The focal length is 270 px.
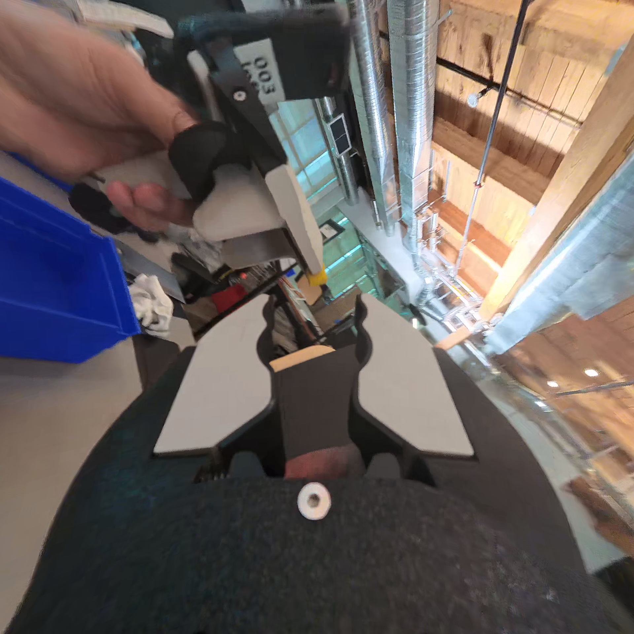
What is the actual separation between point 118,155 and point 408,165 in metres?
4.06

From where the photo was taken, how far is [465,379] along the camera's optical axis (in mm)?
80

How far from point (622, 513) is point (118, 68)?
6815 millimetres

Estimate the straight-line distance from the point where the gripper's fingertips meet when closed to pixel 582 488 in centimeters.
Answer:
764.0

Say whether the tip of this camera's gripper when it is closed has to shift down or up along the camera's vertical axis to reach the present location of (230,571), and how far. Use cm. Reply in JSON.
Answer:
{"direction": "down", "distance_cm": 4.9}

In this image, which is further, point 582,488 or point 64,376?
point 582,488

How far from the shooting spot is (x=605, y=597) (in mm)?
4319

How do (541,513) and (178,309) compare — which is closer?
(541,513)

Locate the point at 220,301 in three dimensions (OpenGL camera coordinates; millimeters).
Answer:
(-967, 153, -2654)

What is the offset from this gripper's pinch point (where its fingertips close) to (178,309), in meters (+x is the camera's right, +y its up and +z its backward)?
(-0.373, 0.009, -0.575)

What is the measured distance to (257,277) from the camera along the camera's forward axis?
3.01 meters

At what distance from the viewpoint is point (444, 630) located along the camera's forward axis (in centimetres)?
3.6

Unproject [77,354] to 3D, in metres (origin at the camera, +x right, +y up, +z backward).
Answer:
(-0.330, -0.051, -0.366)

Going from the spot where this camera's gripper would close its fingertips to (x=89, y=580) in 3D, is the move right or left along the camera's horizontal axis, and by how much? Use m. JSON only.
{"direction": "left", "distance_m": 0.034}

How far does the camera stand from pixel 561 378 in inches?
161.50

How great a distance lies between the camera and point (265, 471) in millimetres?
339

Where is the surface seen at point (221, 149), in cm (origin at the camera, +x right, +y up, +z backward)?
(-4.7, 8.3, -13.1)

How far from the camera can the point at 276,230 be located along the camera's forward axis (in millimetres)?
177

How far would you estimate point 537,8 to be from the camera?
1.80m

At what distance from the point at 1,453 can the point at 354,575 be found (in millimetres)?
406

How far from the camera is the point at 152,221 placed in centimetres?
17.4

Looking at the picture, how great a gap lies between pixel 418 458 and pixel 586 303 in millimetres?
2830

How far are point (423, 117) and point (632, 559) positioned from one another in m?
7.70

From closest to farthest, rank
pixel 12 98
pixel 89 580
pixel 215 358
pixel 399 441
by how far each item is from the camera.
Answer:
1. pixel 89 580
2. pixel 399 441
3. pixel 215 358
4. pixel 12 98

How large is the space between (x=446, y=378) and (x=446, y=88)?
4.22m

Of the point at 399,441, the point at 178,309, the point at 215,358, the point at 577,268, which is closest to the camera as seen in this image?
the point at 399,441

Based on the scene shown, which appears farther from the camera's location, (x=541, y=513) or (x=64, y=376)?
(x=64, y=376)
